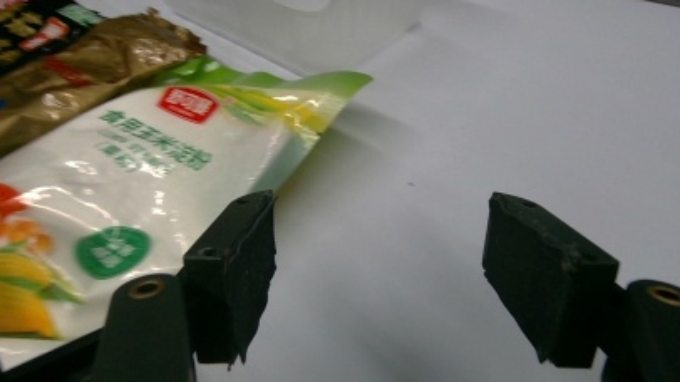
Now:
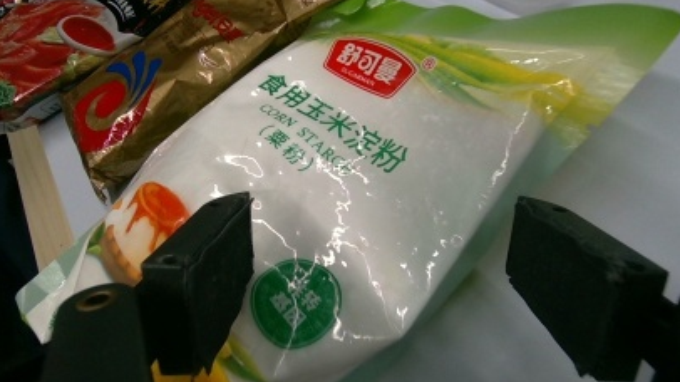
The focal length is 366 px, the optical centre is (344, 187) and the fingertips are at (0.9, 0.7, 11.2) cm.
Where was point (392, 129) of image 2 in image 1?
[202, 143]
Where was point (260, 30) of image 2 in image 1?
[106, 82]
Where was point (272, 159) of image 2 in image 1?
[105, 164]
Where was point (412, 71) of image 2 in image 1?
[218, 106]
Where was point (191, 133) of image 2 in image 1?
[33, 149]
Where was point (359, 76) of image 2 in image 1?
[182, 110]
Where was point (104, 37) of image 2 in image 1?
out of view
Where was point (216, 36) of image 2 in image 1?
[65, 84]
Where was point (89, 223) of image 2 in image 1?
out of view
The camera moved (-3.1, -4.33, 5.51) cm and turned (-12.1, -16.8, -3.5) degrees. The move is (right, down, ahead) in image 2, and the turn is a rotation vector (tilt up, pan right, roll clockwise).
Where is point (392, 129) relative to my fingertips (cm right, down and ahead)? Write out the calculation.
Same point in image 1: (202, 143)
Lens distortion: small
Without the rotation = (202, 143) rotated by (12.1, 16.8, 3.5) degrees = (317, 61)
Parallax in x = 317 − 392 = -75 px
Pixels from centre = 317 − 344 = -27 px
Depth = (focal length × move right − pixels from centre × move ahead) / parallax = (366 × (-3.1) − (-27) × 5.51) / (-75) = (-1134.6 − (-148.77)) / (-75) = -985.83 / (-75) = 13.1 cm
Right of the camera = (x − centre x) × depth / focal length = (392 − 344) × 13.1 / 366 = 1.7 cm
Down from the camera = (y − centre y) × depth / focal length = (129 − 187) × 13.1 / 366 = -2.1 cm
Offset = (right, down, depth) − fingertips = (1.7, -2.1, 13.1) − (0.9, 0.7, 11.2) = (0.8, -2.8, 1.9) cm
Between the fingers? no
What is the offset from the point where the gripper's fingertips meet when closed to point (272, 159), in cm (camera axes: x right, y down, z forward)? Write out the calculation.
Same point in image 1: (105, 164)
Lens distortion: small
Without the rotation = (105, 164) rotated by (12.1, 16.8, 3.5) degrees = (235, 82)
Parallax in y = 82 − 159 = -77 px
Pixels from centre = 82 − 187 = -105 px
Depth = (focal length × move down − pixels from centre × move ahead) / parallax = (366 × (-4.33) − (-105) × 5.51) / (-77) = (-1584.78 − (-578.55)) / (-77) = -1006.23 / (-77) = 13.1 cm
Right of the camera = (x − centre x) × depth / focal length = (272 − 344) × 13.1 / 366 = -2.6 cm
Down from the camera = (y − centre y) × depth / focal length = (159 − 187) × 13.1 / 366 = -1.0 cm
Offset = (right, down, depth) − fingertips = (-2.6, -1.0, 13.1) − (0.9, 0.7, 11.2) = (-3.5, -1.7, 1.9) cm
Between the fingers? no
